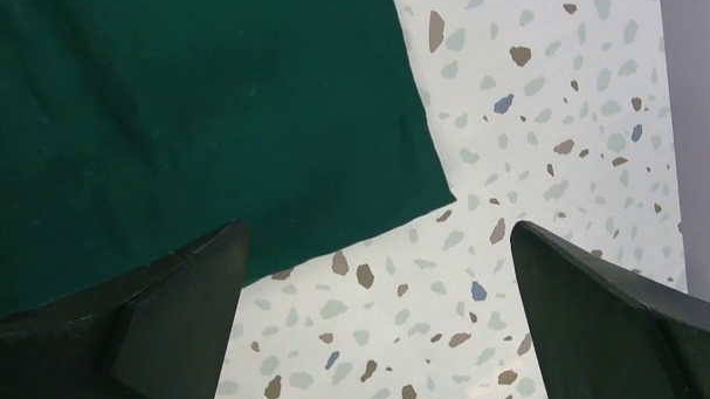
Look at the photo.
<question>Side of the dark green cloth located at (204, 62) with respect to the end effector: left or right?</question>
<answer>left</answer>
